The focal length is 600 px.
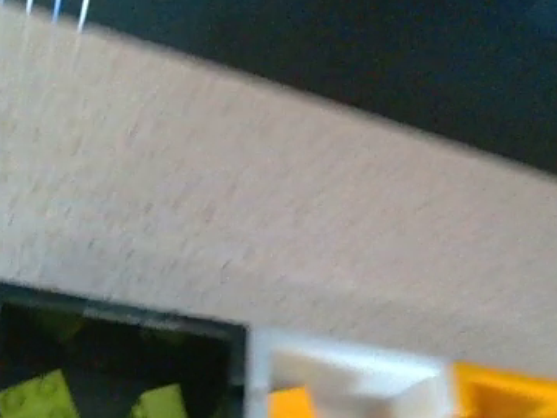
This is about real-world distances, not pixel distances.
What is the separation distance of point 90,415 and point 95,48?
0.271 meters

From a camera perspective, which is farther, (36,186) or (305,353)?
(36,186)

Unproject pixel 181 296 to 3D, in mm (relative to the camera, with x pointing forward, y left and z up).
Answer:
(378, 60, -55)

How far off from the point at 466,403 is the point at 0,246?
0.907ft

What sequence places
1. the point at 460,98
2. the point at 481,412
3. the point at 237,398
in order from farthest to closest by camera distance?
the point at 460,98 > the point at 481,412 > the point at 237,398

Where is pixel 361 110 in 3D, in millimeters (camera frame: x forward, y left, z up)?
(541, -75, 88)

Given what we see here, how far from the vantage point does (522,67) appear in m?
0.498

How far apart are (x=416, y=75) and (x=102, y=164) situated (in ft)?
0.877

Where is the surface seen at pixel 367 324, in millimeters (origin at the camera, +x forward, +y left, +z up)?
(424, -64, -82)

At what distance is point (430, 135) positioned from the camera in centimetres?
56.8

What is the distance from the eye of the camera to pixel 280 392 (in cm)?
33.1

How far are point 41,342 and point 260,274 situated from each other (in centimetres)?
15.8

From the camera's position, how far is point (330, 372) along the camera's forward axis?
322 millimetres

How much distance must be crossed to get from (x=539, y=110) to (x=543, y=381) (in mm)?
278

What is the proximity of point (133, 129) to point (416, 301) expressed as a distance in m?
0.244

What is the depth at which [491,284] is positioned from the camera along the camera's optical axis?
49.7 cm

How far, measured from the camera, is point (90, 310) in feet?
0.886

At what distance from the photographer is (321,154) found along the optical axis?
0.497 metres

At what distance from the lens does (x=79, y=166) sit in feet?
1.307

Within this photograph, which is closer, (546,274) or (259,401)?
(259,401)

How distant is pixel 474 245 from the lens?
51.4 centimetres

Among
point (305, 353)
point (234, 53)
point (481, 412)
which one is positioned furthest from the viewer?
point (234, 53)
